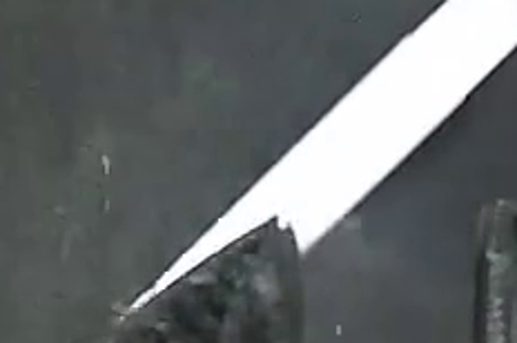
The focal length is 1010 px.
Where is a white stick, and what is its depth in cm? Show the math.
Pixel: (386, 108)
Edges: (305, 132), (367, 196)
Span in pixels = √((367 − 305)² + (196 − 132)²) = 89 px
Actual span ≈ 1.5 cm
Depth = focal length × actual span / span in pixels = 1010 × 1.5 / 89 = 17.0 cm
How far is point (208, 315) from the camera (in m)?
0.111
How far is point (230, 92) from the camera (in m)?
0.164
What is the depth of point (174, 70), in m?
0.162
